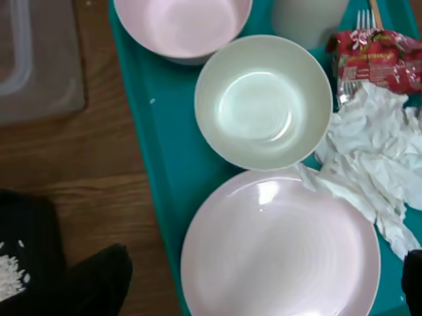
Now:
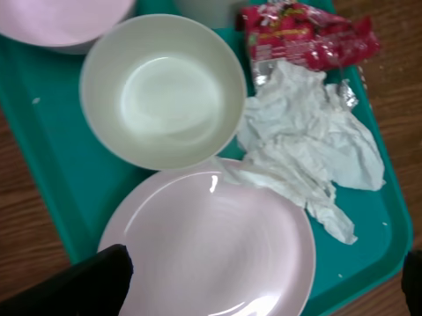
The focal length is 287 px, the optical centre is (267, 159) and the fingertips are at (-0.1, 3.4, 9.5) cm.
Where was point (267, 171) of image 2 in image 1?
[345, 183]
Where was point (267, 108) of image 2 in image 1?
[347, 125]
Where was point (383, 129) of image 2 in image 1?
out of view
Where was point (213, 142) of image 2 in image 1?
[297, 150]
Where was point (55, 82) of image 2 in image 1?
[168, 87]
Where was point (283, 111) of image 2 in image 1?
[361, 128]
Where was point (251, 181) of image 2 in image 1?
[330, 190]
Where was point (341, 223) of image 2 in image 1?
[409, 243]
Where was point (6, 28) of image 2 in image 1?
[139, 38]
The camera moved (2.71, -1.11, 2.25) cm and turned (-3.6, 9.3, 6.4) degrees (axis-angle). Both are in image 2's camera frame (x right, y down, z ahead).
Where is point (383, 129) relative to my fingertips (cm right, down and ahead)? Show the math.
Same point in image 1: out of view, so can't triangulate
Depth: about 31.9 cm
Right of the camera = (x - centre x) * depth / focal length = (383 - 267) * 31.9 / 287 = 12.9 cm
Down from the camera = (y - centre y) * depth / focal length = (129 - 159) * 31.9 / 287 = -3.3 cm
Offset = (right, down, depth) - fingertips = (12.9, -3.3, 31.9) - (-0.1, 3.4, 9.5) = (13.0, -6.7, 22.4) cm
Would closing now pinch that exact spot? no
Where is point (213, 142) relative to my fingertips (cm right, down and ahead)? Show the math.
Same point in image 1: (297, 150)
Lens distortion: small
With the camera's turn undone = (297, 150) rotated by (3.6, -9.3, -6.4) degrees = (248, 131)
Disparity in x = 248 - 213 = 35 px
Pixels from centre = 248 - 267 = -19 px
Depth = (focal length * move right - pixels from centre * move ahead) / disparity = (287 * 2.71 - (-19) * 2.25) / 35 = (777.77 - (-42.75)) / 35 = 820.52 / 35 = 23.4 cm
Right of the camera = (x - centre x) * depth / focal length = (213 - 267) * 23.4 / 287 = -4.4 cm
Down from the camera = (y - centre y) * depth / focal length = (142 - 159) * 23.4 / 287 = -1.4 cm
Offset = (right, down, depth) - fingertips = (-4.4, -1.4, 23.4) - (-0.1, 3.4, 9.5) = (-4.3, -4.8, 13.9) cm
Would closing now pinch that exact spot? no
